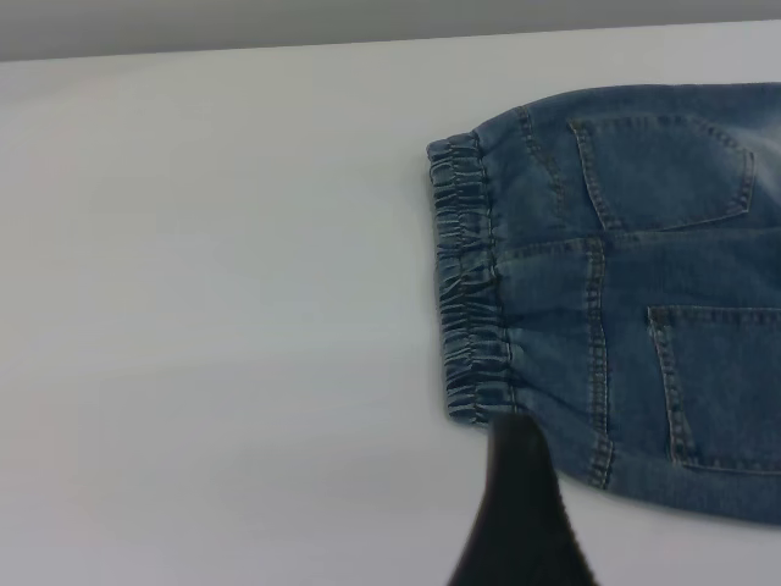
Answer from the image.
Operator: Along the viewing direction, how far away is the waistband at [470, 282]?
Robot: 50.7 cm.
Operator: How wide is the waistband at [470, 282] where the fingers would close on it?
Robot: 4.0 cm.
